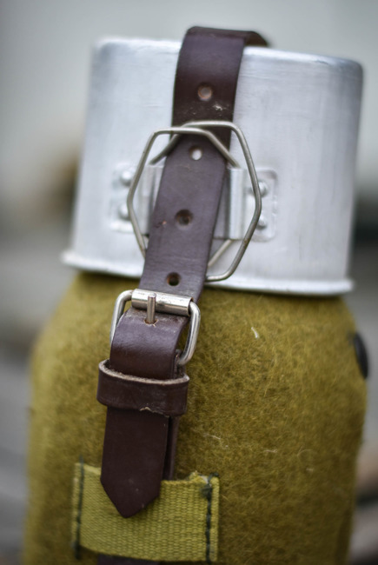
> Does the width of the leather belt tongue exceed 0.01 m?
Yep.
> Is the olive green felt cover at column 224, row 428 more than 0.07 m in width?
Yep.
> How much distance separates the camera from the leather belt tongue? [m]
0.316 m.
> How long is the leather keeper loop at its longest point? [m]
0.030 m.
